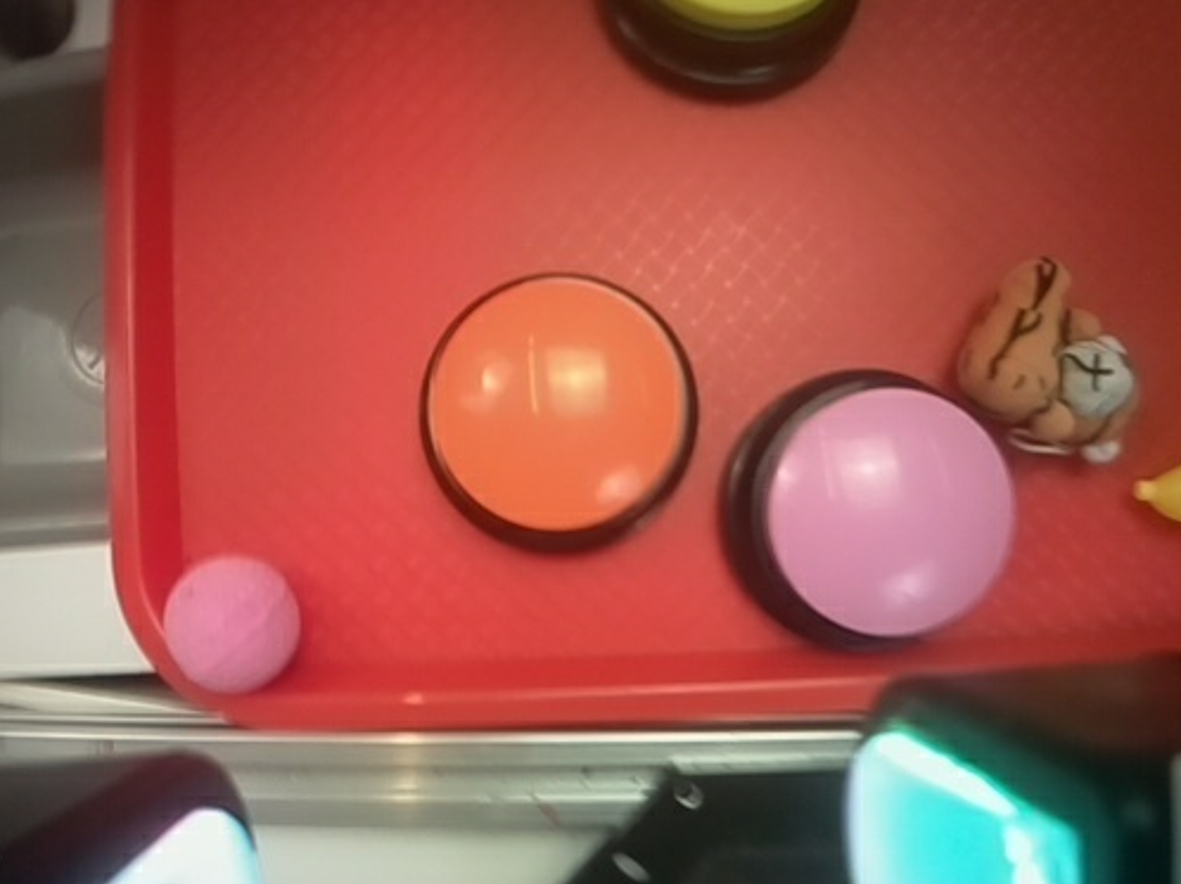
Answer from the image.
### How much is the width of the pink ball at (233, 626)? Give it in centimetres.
4.1cm

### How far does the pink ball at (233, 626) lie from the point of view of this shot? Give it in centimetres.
23.6cm

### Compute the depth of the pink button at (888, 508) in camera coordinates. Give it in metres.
0.224m

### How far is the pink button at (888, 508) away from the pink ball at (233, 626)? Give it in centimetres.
19.8cm

